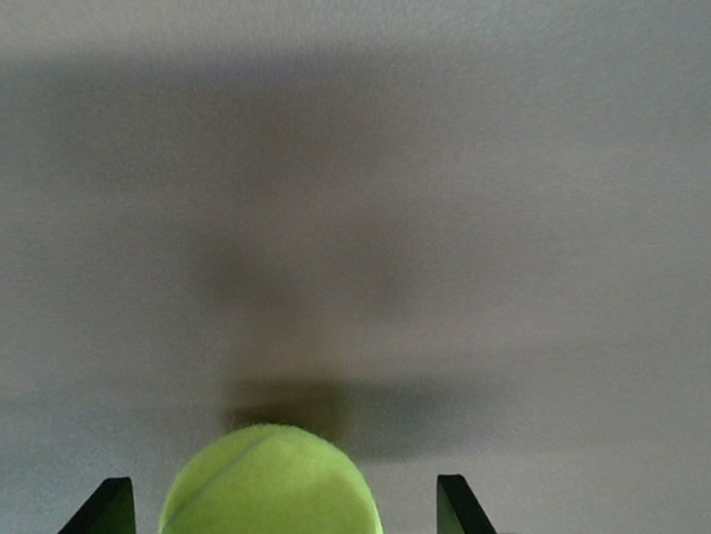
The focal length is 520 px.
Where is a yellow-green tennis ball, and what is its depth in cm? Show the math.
Position in the image: (270, 530)
Opposite edges: (161, 521), (378, 521)
Size in the image = 378 - 161 = 217 px
Actual size: about 6.1 cm
Depth = focal length * actual size / size in the image = 520 * 6.1 / 217 = 14.6 cm
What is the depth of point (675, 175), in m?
0.136
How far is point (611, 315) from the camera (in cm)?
15.6
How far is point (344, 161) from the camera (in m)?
0.135
